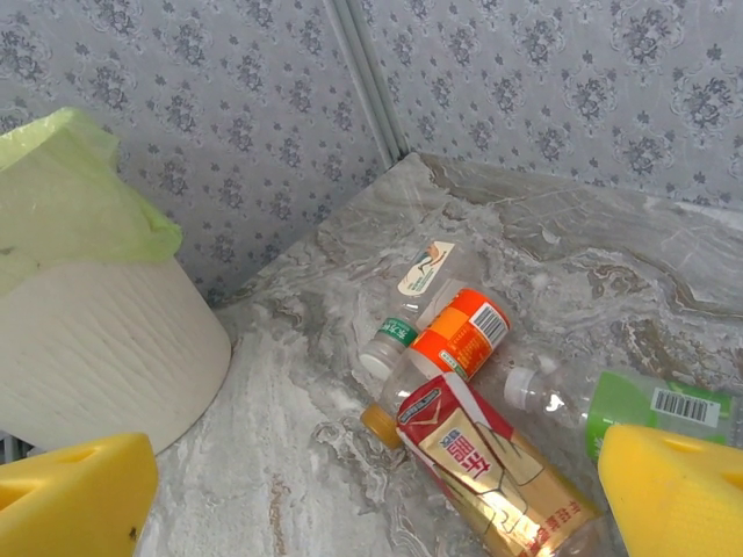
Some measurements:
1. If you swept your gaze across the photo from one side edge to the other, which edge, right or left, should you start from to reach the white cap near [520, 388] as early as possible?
right
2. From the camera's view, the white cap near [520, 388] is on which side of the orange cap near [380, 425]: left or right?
right
